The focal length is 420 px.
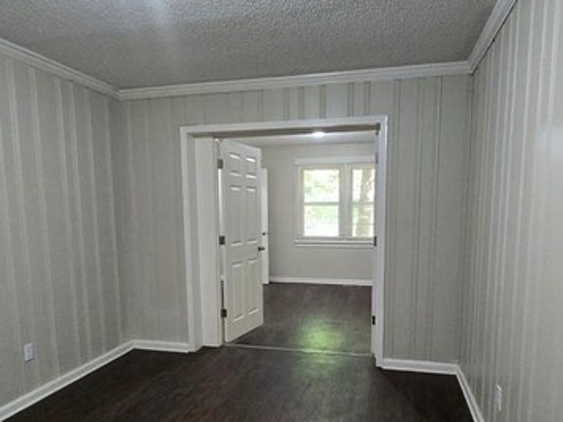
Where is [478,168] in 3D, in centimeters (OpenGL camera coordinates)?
(132, 26, -285)

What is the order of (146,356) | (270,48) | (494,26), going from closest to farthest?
1. (494,26)
2. (270,48)
3. (146,356)

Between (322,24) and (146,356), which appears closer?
(322,24)

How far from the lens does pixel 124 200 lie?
3882mm

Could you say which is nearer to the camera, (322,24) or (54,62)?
(322,24)

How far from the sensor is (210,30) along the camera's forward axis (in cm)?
265

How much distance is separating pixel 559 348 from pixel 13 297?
3058 mm

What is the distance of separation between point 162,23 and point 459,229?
244cm

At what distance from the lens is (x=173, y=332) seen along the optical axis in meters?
3.82

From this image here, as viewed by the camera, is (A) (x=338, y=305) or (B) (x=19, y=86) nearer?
(B) (x=19, y=86)

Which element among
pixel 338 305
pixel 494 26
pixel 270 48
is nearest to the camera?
pixel 494 26

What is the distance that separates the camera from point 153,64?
10.6 feet

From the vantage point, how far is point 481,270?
100 inches

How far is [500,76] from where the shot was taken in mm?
2335

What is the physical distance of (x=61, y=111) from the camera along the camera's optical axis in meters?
3.28

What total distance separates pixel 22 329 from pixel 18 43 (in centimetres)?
184

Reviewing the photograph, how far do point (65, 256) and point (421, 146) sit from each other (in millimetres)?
2833

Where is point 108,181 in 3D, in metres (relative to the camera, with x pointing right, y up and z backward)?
(-1.49, 0.22, -3.76)

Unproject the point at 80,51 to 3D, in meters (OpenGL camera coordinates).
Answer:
(-1.33, 1.02, -2.98)

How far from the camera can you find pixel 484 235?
2524mm

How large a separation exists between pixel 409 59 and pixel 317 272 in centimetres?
469

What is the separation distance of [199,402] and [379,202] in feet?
6.66

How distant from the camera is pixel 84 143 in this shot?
3503 millimetres
